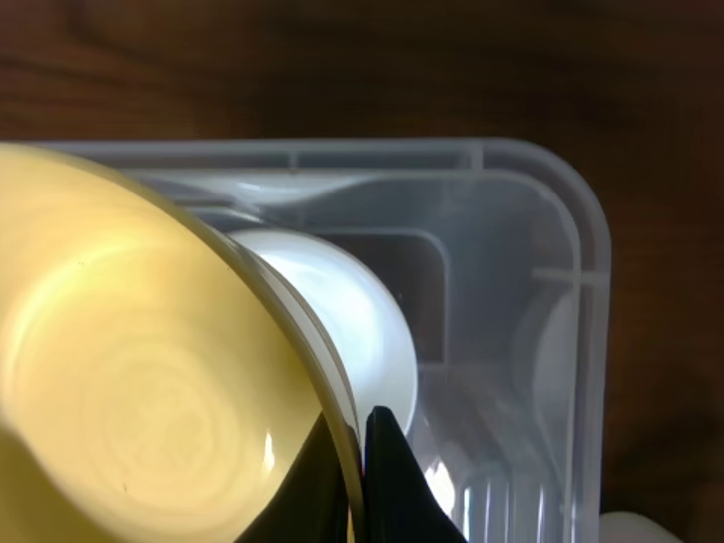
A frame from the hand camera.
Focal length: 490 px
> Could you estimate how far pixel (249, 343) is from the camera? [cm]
approximately 12.3 cm
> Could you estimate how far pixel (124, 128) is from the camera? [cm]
approximately 25.3 cm
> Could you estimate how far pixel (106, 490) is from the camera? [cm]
approximately 12.8 cm
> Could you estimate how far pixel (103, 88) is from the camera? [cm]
approximately 25.2 cm
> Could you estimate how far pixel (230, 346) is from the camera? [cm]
approximately 12.4 cm
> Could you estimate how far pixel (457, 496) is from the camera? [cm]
approximately 25.7 cm
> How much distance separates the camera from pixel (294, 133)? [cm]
approximately 25.0 cm
